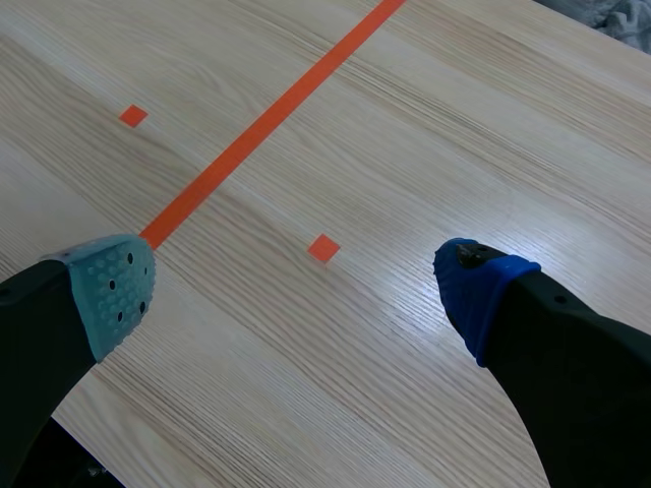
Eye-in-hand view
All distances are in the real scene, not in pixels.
**Question:** So how far is the spot at (290, 108) from the spot at (412, 168)? Round it.
**Answer:** 13 cm

**Question:** I'd like the distance from the camera to the spot at (290, 108). Round it.
**Answer:** 38 cm

**Question:** How much greater is the camera distance to the spot at (250, 219) than to the spot at (572, 407)? Round it.
**Answer:** 26 cm

**Question:** From where the camera sits, does the spot at (420, 222) lie nearer than the spot at (595, 467)?
**Answer:** no

**Question:** From this vantage point, how far off is the spot at (412, 168)? Round it.
**Answer:** 36 cm

**Question:** If I'm looking through this camera, how far away is the spot at (575, 231)? Round it.
**Answer:** 35 cm

